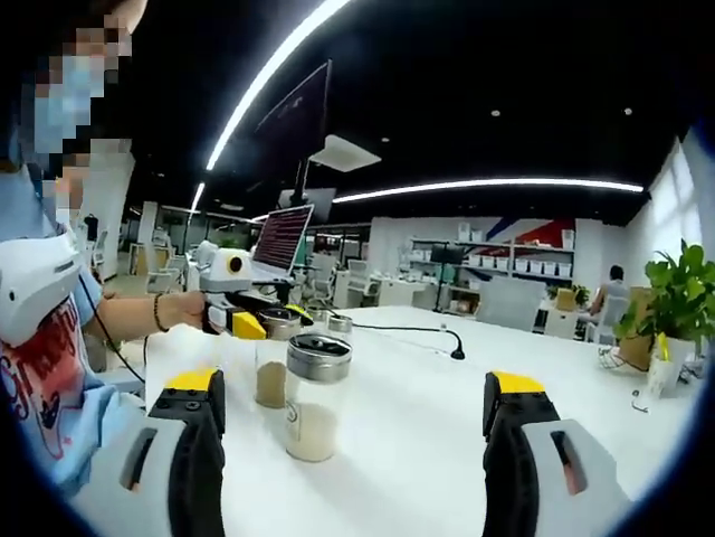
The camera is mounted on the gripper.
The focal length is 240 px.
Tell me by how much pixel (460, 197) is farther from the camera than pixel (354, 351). roughly 425.9 centimetres
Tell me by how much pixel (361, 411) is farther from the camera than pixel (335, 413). roughly 10.1 centimetres
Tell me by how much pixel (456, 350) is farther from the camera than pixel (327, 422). roughly 34.7 centimetres
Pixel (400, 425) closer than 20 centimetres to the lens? no
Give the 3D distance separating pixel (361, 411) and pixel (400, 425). roughly 5.8 centimetres
